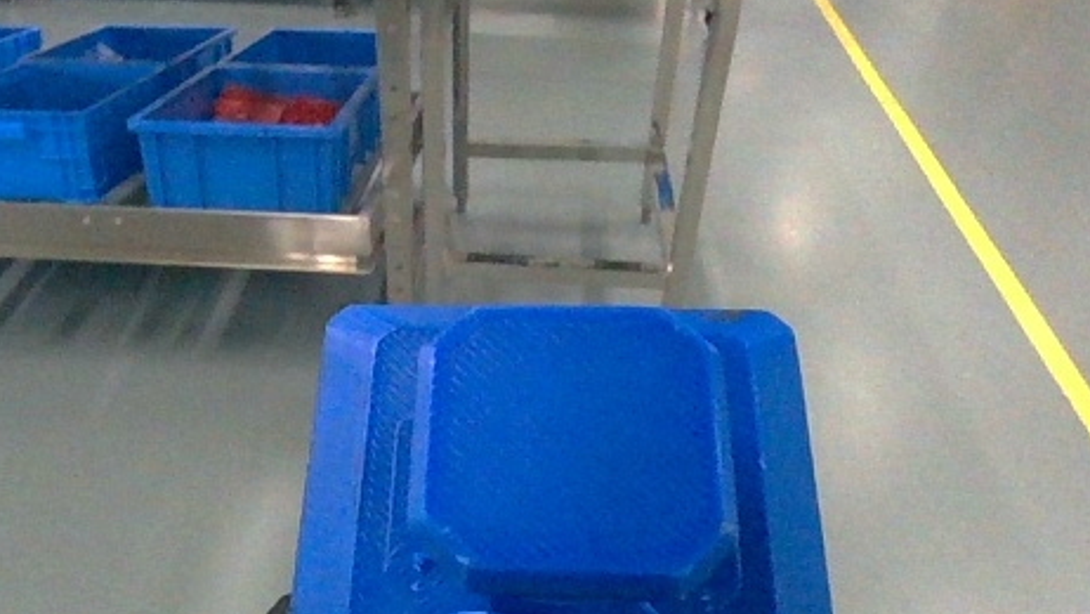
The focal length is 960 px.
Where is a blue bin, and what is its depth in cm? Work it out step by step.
Location: (206, 164)
Edge pixels: (137, 133), (366, 142)
Size in pixels = sqrt((366 - 137)^2 + (142 - 133)^2) = 229 px
True size: about 40.2 cm
Depth = focal length * true size / size in pixels = 960 * 40.2 / 229 = 168.5 cm
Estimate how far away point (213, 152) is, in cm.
159.0
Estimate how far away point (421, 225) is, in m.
1.838
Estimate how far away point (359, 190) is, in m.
1.736
